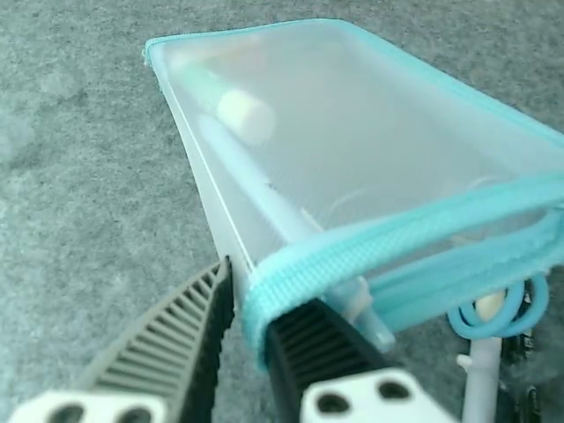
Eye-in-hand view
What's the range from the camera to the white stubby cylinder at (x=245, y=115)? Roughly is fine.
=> 0.21m
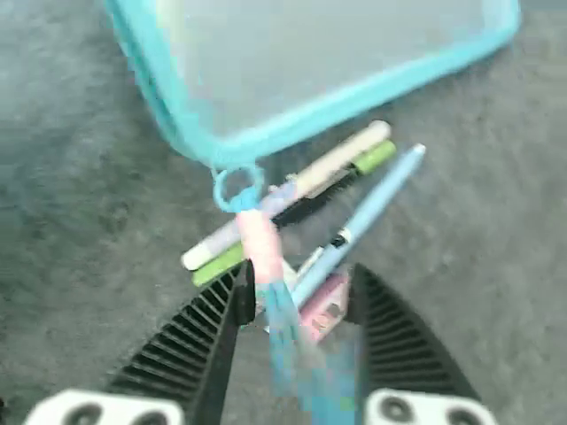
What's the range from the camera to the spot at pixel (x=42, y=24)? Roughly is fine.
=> 0.21m
